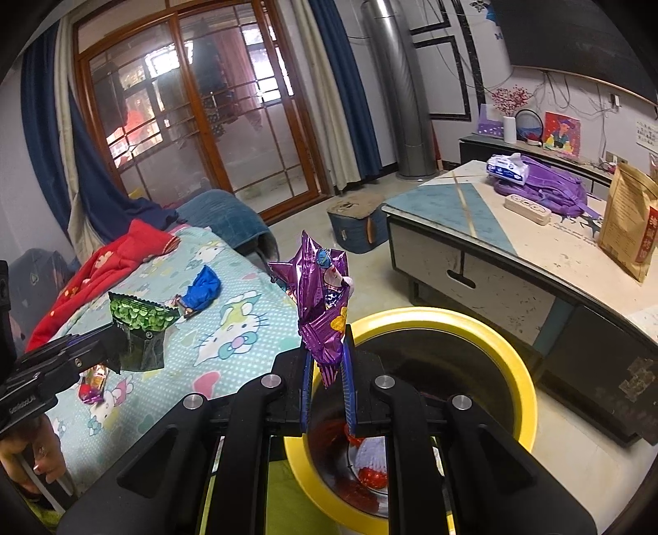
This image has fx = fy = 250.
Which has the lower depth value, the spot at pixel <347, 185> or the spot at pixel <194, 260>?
the spot at pixel <194, 260>
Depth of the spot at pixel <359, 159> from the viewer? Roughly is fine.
78 in
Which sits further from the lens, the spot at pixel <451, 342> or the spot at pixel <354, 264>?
the spot at pixel <354, 264>
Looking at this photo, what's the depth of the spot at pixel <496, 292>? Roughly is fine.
22 in
